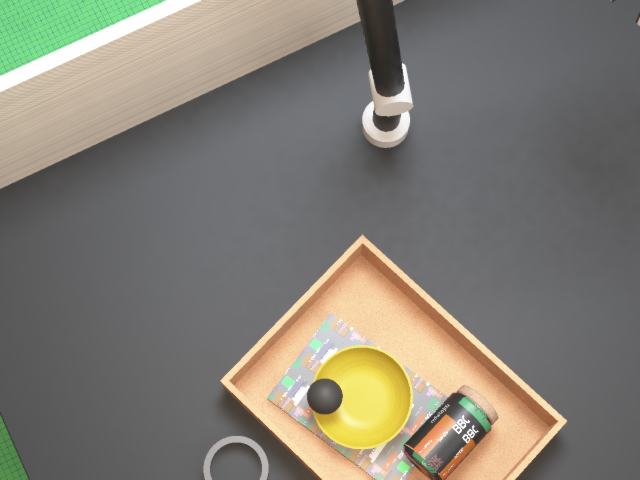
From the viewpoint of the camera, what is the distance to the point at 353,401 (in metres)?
1.873

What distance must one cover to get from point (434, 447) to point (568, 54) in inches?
26.83

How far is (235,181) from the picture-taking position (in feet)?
6.501

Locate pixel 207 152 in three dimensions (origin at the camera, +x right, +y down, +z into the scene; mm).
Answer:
(-177, -137, 1993)

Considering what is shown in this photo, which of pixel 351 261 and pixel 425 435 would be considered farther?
pixel 351 261

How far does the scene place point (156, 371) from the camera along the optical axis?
1.906 m

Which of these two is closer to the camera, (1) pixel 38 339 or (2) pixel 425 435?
(2) pixel 425 435

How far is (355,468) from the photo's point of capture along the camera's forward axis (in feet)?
6.126

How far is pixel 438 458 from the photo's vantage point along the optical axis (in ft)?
5.861

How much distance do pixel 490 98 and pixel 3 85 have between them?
0.767 metres

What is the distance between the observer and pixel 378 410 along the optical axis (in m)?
1.865

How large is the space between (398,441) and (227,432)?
0.253 metres

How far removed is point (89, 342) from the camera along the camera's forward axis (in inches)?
75.48

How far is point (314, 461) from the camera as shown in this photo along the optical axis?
187.0 cm

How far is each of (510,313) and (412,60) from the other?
436 mm

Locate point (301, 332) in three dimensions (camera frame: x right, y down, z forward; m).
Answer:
(-0.028, 0.140, 1.918)

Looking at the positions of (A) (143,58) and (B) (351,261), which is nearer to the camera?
(A) (143,58)
